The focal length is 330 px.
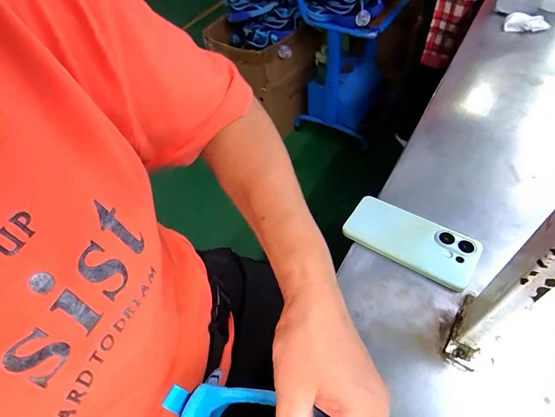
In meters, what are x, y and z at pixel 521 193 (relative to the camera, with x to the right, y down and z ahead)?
(0.349, -0.022, 0.476)

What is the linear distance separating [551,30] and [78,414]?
1.02m

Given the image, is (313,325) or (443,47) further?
(443,47)

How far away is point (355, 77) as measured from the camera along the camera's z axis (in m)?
1.58

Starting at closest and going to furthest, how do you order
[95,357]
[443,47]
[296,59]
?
[95,357] → [443,47] → [296,59]

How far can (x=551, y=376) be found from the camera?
0.32 meters

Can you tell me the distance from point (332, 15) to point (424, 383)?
4.146 feet

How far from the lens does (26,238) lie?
14.6cm

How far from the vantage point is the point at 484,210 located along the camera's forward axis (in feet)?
1.52

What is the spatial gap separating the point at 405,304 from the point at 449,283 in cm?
5.9

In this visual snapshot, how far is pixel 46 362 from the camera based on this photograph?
159mm

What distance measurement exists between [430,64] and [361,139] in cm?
40.6

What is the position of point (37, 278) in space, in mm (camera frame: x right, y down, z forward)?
(-107, 31, 149)

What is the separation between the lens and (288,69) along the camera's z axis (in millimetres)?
1548

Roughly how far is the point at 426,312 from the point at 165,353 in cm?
28.5

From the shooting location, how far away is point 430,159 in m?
0.54

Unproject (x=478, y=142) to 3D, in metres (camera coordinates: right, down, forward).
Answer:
(0.338, -0.110, 0.560)

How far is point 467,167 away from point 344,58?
1.41 meters

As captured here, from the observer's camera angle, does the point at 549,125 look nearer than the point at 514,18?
Yes

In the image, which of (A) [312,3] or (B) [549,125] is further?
(A) [312,3]

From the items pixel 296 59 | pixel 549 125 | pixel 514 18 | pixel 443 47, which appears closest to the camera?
pixel 549 125

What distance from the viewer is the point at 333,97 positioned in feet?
4.92

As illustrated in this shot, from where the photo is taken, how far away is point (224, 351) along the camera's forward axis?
0.38m
